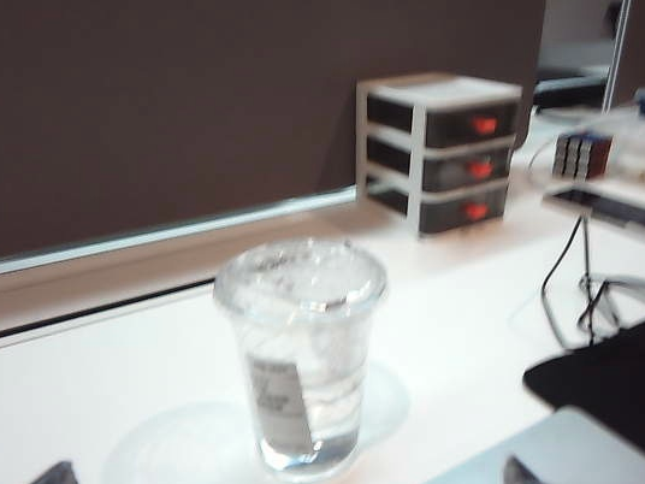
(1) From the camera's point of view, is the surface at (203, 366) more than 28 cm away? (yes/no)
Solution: yes
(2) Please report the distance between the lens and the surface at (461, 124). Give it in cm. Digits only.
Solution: 59.2
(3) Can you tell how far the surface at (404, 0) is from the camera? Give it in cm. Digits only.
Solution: 68.1
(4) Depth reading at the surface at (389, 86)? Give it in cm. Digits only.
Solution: 66.7
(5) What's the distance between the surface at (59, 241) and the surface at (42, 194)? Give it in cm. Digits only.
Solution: 5.5
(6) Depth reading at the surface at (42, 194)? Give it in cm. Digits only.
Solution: 56.7
